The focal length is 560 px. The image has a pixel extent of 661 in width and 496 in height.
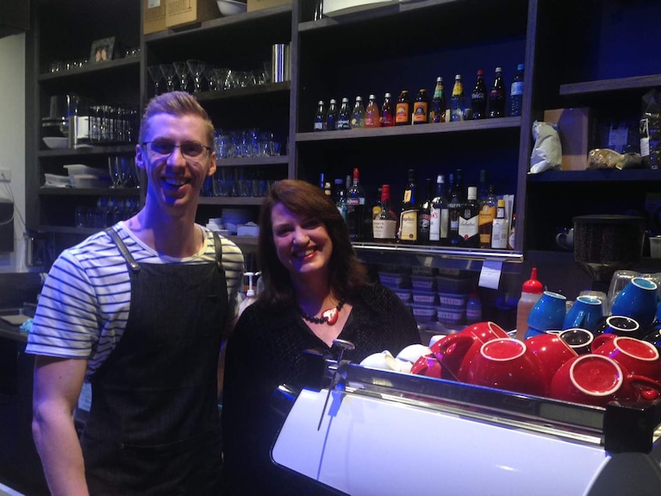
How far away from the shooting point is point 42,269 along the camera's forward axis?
3860mm

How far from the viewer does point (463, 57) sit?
7.73 ft

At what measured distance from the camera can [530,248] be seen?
6.35ft

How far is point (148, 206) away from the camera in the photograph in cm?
126

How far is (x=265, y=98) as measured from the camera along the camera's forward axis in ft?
8.89

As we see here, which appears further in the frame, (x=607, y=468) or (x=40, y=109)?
(x=40, y=109)

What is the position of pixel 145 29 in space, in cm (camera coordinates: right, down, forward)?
(-96, -113, 289)

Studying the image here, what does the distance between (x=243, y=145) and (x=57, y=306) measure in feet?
5.70

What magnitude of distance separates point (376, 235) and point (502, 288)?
0.57 meters

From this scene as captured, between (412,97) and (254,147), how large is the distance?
785 millimetres

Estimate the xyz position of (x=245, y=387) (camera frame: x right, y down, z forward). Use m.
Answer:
(-0.20, 0.32, 1.28)

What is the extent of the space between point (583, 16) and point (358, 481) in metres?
2.03

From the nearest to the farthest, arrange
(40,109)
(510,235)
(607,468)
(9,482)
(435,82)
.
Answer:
(607,468) → (510,235) → (435,82) → (9,482) → (40,109)

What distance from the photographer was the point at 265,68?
2.65m

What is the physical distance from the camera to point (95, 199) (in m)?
3.67

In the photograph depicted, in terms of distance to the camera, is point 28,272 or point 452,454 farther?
point 28,272

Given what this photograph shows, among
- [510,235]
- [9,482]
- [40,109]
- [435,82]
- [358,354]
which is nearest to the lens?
[358,354]

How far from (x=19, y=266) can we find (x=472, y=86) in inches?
125

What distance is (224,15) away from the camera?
2652mm

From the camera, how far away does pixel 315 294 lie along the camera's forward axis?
140cm

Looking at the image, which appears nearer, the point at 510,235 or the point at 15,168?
the point at 510,235

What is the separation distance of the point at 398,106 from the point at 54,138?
2.41m

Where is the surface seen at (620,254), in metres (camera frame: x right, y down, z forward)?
(0.57, 0.01, 1.09)
